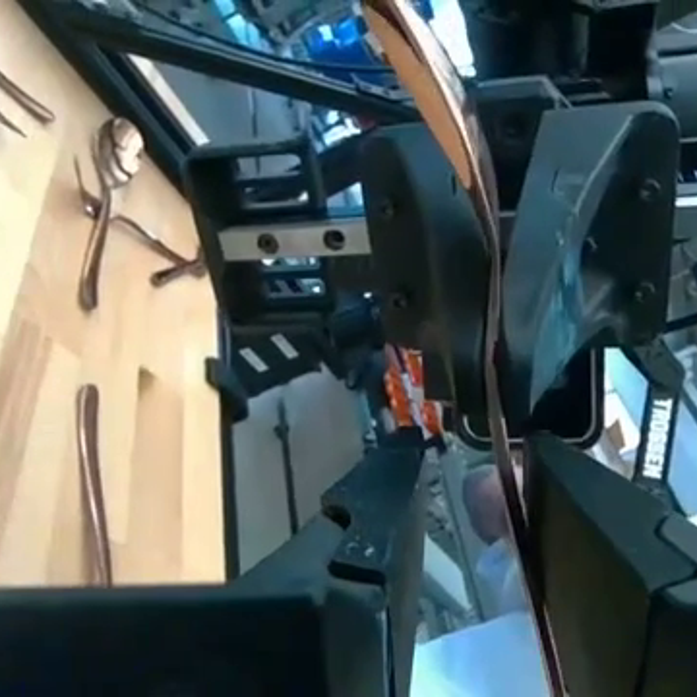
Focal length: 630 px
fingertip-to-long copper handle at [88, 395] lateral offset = 0.196 m left
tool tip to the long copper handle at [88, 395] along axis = 0.224 m
